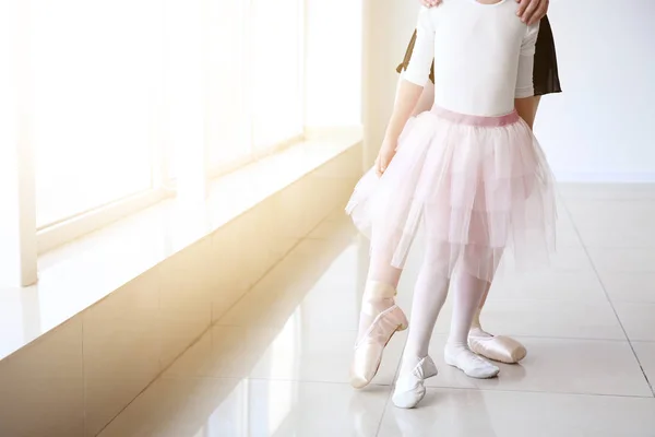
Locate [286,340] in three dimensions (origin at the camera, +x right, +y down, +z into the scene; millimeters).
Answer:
(-114, 339, 2623)

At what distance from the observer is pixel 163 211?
3.05 meters

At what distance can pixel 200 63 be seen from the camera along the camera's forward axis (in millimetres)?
3090

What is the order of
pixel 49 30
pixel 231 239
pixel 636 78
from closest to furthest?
pixel 49 30
pixel 231 239
pixel 636 78

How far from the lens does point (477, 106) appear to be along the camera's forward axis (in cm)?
209

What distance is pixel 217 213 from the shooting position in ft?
9.93

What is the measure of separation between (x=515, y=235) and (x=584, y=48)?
13.7 feet

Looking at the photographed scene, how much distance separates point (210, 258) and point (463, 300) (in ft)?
2.60

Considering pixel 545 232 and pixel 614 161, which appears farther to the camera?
pixel 614 161

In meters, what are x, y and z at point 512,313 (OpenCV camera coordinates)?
(0.58, 0.29, 2.93)

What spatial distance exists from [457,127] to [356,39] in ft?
12.0

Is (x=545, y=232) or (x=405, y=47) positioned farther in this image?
(x=405, y=47)

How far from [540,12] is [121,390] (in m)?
1.24

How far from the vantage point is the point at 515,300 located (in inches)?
121

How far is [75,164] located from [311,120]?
3075mm

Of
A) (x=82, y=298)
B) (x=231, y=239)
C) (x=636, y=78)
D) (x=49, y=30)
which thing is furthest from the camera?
(x=636, y=78)

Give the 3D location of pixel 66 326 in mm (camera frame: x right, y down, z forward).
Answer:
(-498, 205, 1793)

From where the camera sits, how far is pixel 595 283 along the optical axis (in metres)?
3.30

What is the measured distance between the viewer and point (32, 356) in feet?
5.48

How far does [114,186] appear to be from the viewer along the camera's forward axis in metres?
2.94

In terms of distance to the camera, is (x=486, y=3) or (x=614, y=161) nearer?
(x=486, y=3)

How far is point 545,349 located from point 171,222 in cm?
116

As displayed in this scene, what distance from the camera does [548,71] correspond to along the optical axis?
2.31 metres
